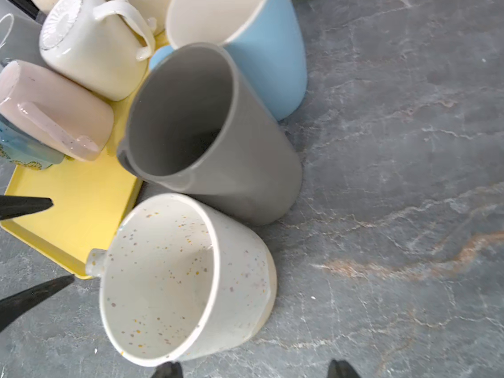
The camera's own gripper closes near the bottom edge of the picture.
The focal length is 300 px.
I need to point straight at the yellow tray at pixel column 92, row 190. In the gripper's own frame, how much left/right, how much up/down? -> 19.4 cm left, 6.4 cm down
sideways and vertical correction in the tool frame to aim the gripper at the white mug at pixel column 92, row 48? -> 17.0 cm left, 8.3 cm up
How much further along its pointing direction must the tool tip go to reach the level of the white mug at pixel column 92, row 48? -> approximately 30.0 cm
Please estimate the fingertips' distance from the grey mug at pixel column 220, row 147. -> approximately 9.6 cm
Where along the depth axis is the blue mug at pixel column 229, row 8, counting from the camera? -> approximately 21.4 cm
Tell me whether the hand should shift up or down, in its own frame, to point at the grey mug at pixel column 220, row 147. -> up
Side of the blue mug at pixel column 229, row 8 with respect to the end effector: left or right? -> left
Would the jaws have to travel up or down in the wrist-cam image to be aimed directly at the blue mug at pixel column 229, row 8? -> up
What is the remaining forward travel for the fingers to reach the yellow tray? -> approximately 27.7 cm
